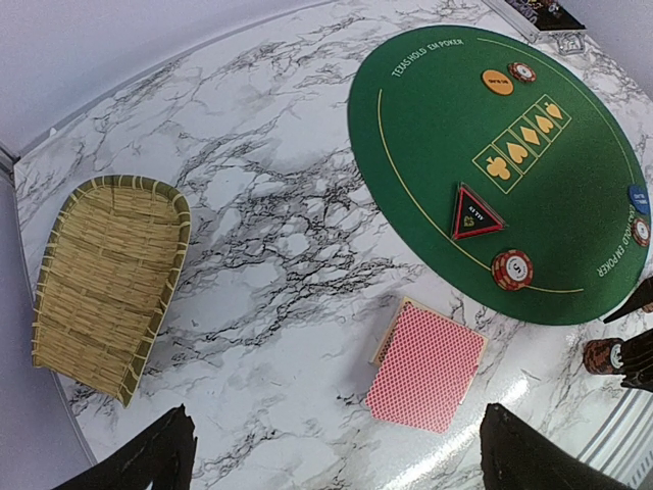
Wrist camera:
- If this photo were rotated 180 degrees, which side of the pink-backed card deck would the marble be on: right or left?
= right
- In the camera image, which one lacks the other on its right side: the marble or the pink-backed card deck?
= the pink-backed card deck
- In top-left-origin pixel coordinates, would checking whether the y of the pink-backed card deck is below the y of the marble numerically return true?
= no
